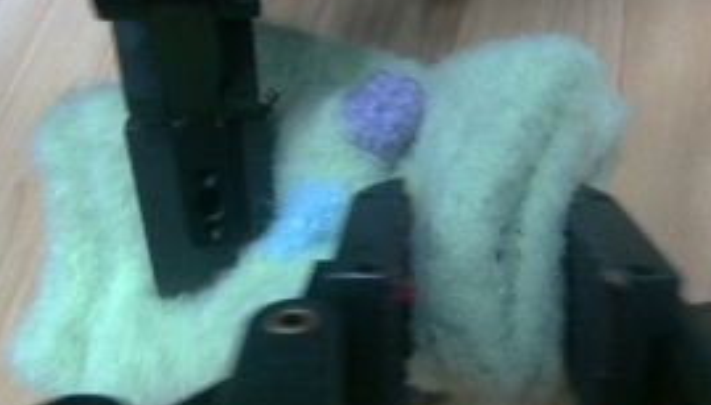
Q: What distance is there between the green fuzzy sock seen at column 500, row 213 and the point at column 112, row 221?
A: Approximately 2.7 inches.
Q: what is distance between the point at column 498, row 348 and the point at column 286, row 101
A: Approximately 2.6 inches.
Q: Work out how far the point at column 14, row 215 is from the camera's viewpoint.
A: Approximately 8.9 inches.
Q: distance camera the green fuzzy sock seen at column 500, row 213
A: Approximately 3.4 inches.
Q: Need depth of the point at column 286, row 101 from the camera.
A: Approximately 4.7 inches.
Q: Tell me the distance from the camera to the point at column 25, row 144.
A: Approximately 9.7 inches.
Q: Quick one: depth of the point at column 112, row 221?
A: Approximately 4.2 inches.
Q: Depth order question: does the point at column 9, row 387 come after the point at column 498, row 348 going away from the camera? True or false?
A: True.
